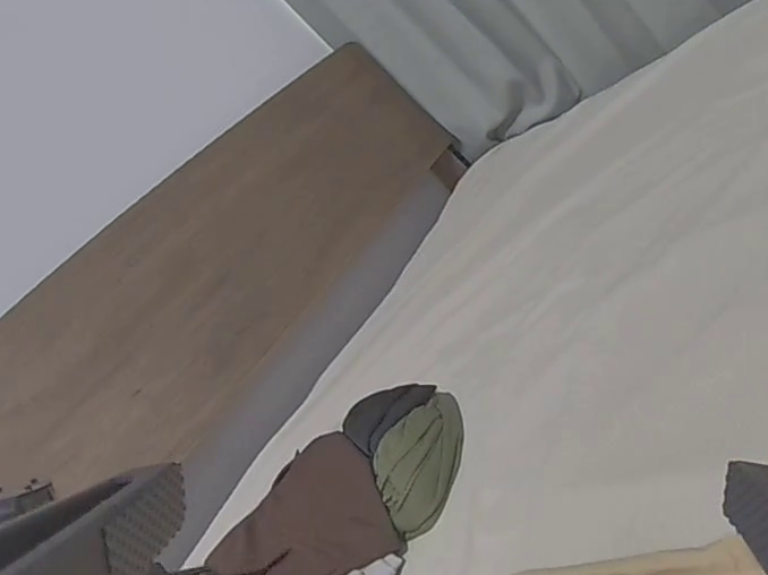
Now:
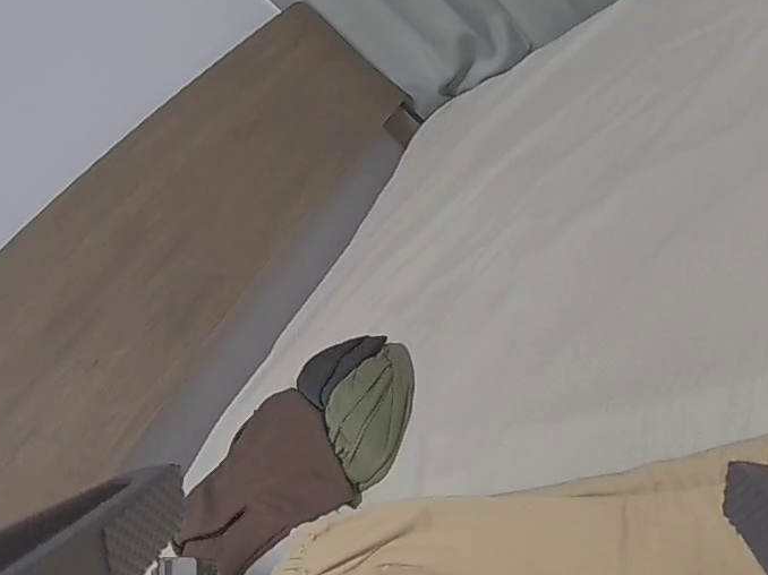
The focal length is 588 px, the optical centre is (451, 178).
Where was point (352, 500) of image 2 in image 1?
[399, 549]
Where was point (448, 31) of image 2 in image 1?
[498, 76]
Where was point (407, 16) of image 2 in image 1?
[458, 60]
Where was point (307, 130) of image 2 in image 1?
[355, 170]
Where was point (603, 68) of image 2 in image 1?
[656, 122]
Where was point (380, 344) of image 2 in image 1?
[429, 393]
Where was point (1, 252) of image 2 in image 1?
[50, 277]
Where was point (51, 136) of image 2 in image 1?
[104, 164]
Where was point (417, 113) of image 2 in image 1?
[465, 157]
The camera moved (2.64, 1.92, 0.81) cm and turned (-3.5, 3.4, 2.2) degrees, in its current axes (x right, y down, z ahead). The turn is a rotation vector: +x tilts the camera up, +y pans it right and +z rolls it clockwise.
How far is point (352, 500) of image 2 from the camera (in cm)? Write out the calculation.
Match in image 1: (399, 549)
Lens distortion: too large to triangulate
Depth ≈ 50.9 cm
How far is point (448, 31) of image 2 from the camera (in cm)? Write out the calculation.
Match in image 1: (498, 76)
Lens distortion: small
Without the rotation = (498, 76) rotated by (3.5, -3.4, -2.2) degrees = (459, 38)
Disparity in x = 459 - 448 = 11 px
Pixels from centre = 459 - 451 = 8 px
Depth = (focal length · move right - pixels from centre · move ahead) / disparity = (588 · 2.64 - 8 · 0.81) / 11 = (1552.32 - 6.48) / 11 = 1545.84 / 11 = 140.5 cm
